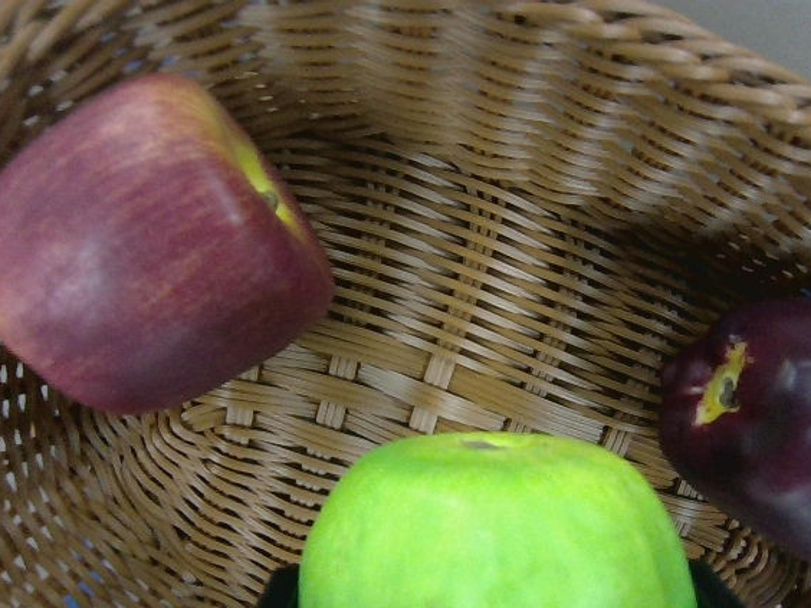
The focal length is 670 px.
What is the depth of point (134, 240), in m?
0.137
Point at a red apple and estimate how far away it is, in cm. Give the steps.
Location: (151, 262)
Endpoints: (46, 132), (228, 379)
Size in the image = sqrt((228 - 46)**2 + (379 - 132)**2) = 307 px
Actual size ~ 6.5 cm
Depth = focal length * actual size / size in the image = 670 * 6.5 / 307 = 14.2 cm
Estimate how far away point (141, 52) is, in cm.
16.2
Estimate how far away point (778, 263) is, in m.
0.216
